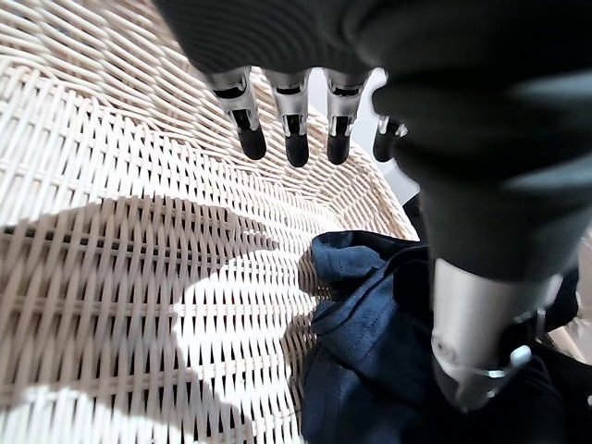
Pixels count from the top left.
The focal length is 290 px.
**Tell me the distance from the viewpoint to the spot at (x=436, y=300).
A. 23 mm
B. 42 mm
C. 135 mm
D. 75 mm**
D

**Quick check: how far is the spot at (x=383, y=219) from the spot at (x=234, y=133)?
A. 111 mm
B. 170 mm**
B

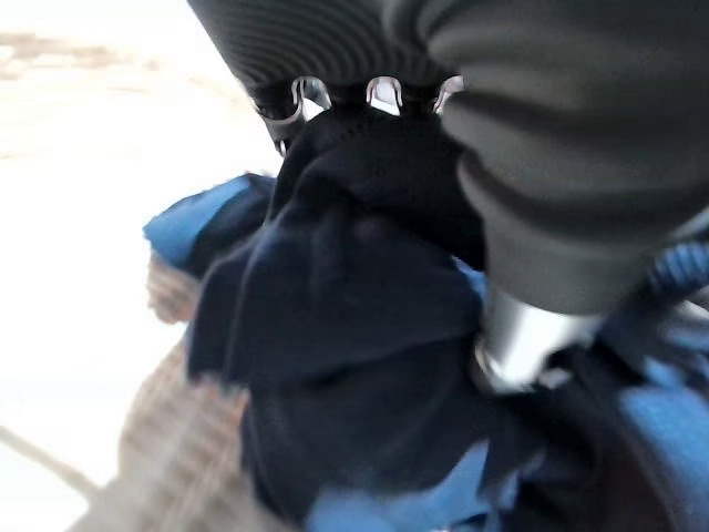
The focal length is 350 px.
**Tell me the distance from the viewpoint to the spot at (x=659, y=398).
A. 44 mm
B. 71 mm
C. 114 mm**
B

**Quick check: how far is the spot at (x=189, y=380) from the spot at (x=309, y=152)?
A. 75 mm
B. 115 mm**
A

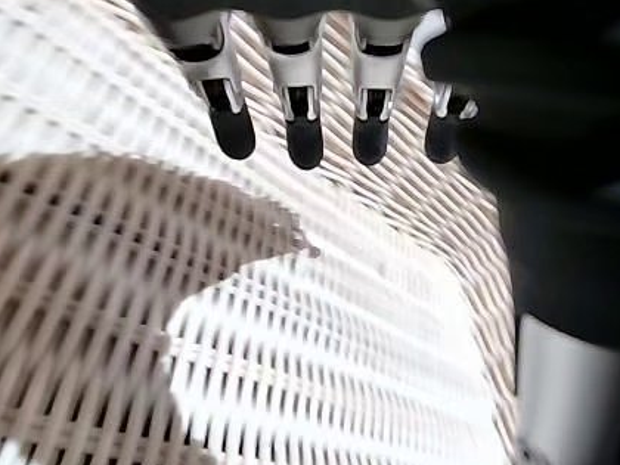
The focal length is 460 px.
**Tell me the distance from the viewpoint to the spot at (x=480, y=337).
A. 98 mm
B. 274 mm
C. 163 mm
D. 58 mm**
B

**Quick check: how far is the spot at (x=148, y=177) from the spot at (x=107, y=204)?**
21 mm

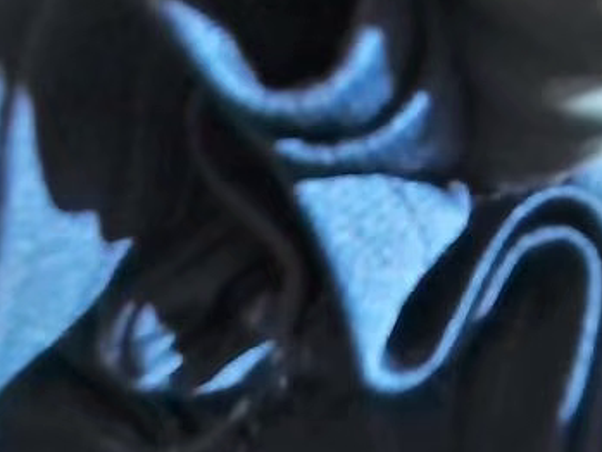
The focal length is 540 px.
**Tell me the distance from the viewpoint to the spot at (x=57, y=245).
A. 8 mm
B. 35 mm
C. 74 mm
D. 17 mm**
C

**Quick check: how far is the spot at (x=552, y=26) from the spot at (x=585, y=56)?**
6 mm

